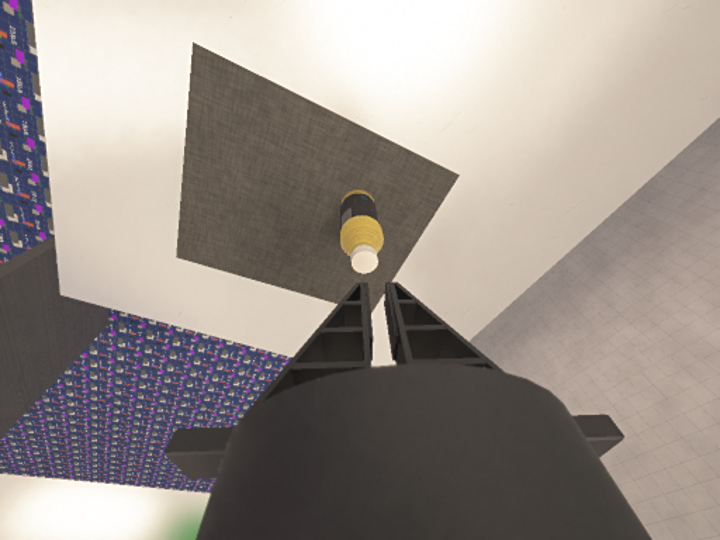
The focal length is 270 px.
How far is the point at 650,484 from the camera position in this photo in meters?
0.39

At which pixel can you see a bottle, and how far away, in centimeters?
[360,231], 31.6 centimeters

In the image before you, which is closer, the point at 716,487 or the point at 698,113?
the point at 716,487

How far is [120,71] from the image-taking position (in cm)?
31.8

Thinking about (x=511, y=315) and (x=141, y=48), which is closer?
(x=141, y=48)

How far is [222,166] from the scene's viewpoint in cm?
38.5

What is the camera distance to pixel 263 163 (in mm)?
385

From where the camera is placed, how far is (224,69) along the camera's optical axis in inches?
12.66

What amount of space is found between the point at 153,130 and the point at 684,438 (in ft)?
2.76

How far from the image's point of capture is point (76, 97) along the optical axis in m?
0.33

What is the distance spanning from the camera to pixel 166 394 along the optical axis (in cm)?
211.9

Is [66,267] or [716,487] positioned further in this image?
[66,267]

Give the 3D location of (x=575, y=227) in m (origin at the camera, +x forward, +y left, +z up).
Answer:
(0.476, -0.382, 0.076)

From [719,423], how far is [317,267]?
61.0cm

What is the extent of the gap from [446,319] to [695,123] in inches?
18.96

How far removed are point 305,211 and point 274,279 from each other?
15.2 centimetres

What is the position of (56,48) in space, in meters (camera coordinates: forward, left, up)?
(0.303, 0.342, 0.250)

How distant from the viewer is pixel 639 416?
426mm
